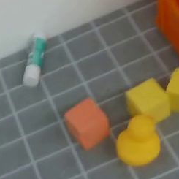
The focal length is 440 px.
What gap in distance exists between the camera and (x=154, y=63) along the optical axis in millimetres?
576

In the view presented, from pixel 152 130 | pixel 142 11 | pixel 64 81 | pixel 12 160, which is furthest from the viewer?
pixel 142 11

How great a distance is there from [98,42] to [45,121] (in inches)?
5.47

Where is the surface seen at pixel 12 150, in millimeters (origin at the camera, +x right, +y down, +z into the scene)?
(-95, 74, 532)

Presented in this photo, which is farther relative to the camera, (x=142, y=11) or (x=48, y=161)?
(x=142, y=11)

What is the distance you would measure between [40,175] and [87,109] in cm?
9.4

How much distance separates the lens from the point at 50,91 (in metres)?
0.577

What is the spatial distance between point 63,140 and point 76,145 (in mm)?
18

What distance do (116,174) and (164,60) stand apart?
169 millimetres

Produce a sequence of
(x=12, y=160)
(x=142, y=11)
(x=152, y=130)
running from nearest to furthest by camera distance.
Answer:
(x=152, y=130) → (x=12, y=160) → (x=142, y=11)

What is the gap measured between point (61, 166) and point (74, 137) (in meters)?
0.040

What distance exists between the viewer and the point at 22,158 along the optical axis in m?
0.522

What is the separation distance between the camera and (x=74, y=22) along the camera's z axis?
63.2 cm

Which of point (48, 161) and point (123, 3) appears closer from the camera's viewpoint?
point (48, 161)

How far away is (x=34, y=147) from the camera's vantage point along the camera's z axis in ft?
1.735

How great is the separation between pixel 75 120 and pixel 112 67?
0.378ft

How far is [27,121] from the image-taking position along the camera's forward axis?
0.554 metres

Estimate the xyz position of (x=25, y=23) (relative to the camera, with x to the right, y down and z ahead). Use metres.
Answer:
(-0.087, -0.089, 0.600)

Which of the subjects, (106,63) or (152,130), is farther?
(106,63)

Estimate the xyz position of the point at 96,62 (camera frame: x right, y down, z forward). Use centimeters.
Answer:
(1.0, -3.6, 59.4)

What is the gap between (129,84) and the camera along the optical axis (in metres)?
0.563

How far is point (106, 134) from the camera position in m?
0.520

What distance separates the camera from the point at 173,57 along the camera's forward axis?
1.894 ft
